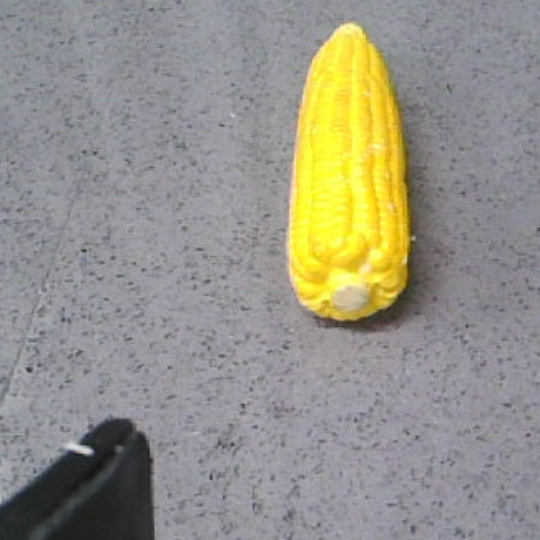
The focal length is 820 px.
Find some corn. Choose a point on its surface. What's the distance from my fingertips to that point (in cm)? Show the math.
Where the fingertips would meet: pixel (377, 472), depth ≈ 11.7 cm
Corn: pixel (349, 216), depth ≈ 29.9 cm
Ahead = object depth - fingertip depth = 29.9 - 11.7 = 18.2 cm
Right of the fingertips ≈ -0.6 cm
Down from the fingertips ≈ -4.3 cm
Straight-line distance = sqrt(ahead^2 + right^2 + down^2) = sqrt(18.2^2 + (-0.6)^2 + (-4.3)^2) = 18.7 cm
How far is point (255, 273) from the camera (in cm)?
34.3
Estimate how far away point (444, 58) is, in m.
0.443
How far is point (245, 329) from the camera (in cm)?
32.4
